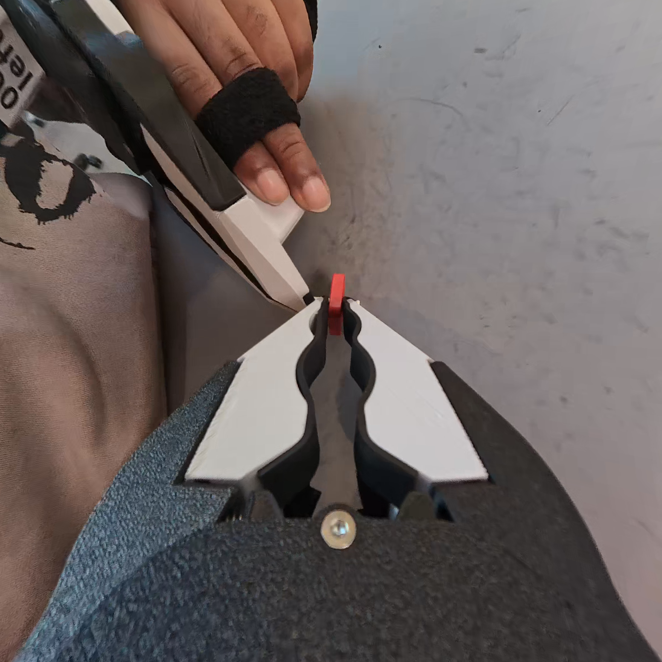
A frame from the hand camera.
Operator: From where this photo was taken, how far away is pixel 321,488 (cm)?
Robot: 16.2 centimetres
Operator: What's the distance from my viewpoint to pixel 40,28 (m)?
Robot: 0.106 metres
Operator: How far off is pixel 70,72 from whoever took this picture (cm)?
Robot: 11.6 centimetres
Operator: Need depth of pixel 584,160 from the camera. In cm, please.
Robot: 12.2 centimetres
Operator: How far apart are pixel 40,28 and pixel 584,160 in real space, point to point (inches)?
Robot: 8.0 inches
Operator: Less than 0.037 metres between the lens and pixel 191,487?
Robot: No
